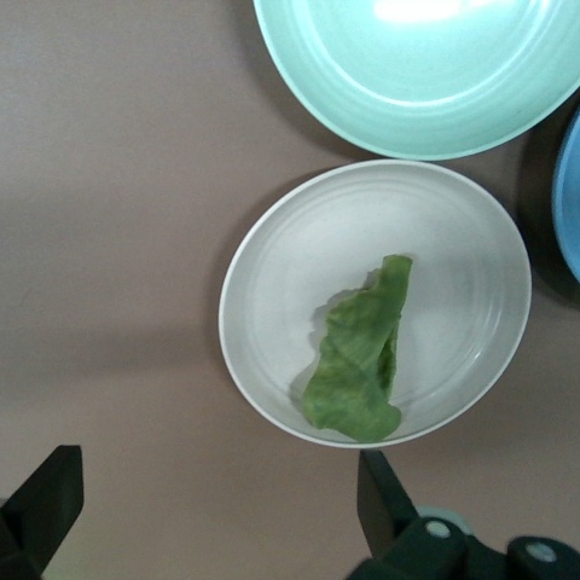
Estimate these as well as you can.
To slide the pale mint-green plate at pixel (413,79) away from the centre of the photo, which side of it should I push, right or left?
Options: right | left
left
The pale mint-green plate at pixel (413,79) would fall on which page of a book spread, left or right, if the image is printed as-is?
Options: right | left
right
